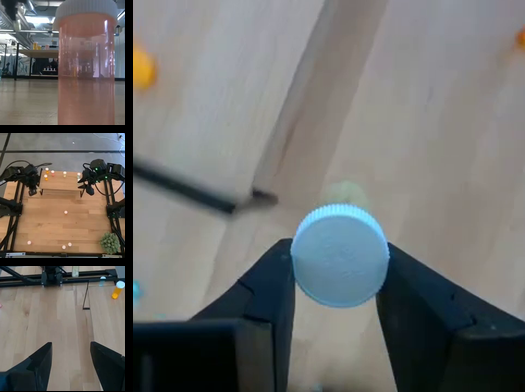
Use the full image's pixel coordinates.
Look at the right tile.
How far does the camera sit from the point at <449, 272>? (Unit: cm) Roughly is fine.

38 centimetres

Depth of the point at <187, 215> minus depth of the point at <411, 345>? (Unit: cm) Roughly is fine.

29 centimetres

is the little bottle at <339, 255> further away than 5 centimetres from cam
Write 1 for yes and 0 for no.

1

